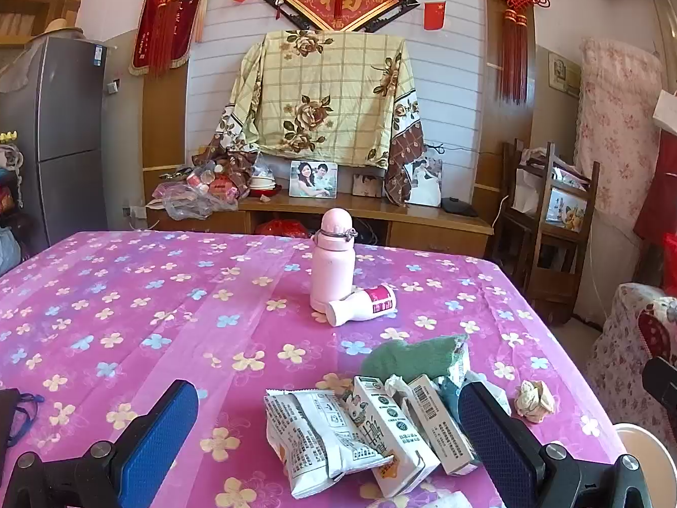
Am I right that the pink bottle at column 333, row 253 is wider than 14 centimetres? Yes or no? no
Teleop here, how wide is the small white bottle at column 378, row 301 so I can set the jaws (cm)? 4.8 centimetres
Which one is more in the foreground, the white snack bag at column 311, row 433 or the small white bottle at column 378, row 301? the white snack bag
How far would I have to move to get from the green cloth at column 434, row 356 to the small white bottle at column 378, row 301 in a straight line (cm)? 19.4 centimetres
